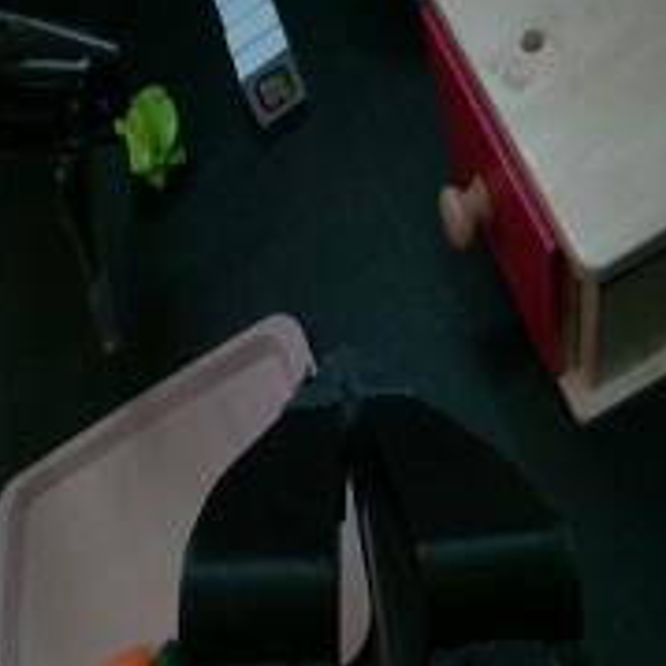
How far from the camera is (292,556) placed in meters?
0.075

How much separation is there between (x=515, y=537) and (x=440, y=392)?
21.9cm

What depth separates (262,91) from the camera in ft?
1.272

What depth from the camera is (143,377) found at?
36.1cm

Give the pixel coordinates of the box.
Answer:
[641, 98]

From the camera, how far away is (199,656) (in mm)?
72

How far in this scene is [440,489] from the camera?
8.6cm

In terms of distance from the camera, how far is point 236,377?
33.2 cm

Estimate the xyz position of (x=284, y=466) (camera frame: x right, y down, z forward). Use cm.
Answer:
(-0.8, 1.6, 9.3)

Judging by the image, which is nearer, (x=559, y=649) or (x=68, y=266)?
(x=559, y=649)

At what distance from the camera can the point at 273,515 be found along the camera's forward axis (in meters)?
0.082

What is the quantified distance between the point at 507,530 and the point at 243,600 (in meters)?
0.034

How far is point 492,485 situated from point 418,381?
0.701ft

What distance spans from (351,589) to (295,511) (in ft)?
0.681

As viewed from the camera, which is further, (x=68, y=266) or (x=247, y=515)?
(x=68, y=266)

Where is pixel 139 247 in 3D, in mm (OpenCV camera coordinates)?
(-134, -44, 399)

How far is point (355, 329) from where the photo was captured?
321 millimetres

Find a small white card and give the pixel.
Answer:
(258, 42)
